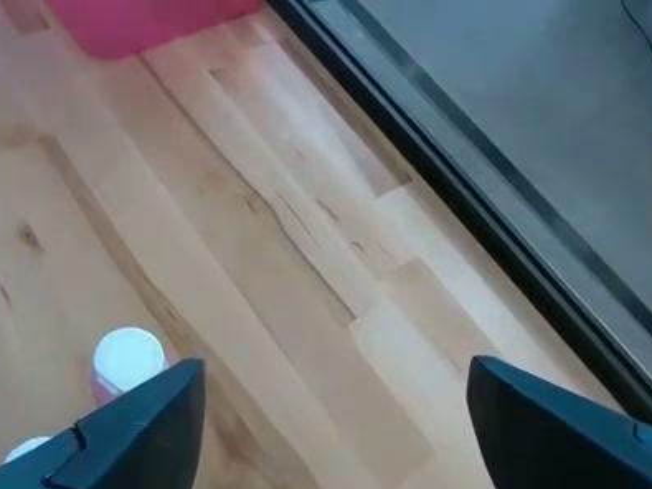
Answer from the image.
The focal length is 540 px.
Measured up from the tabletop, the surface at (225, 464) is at 0.0 in.
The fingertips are 8.2 in off the tabletop.
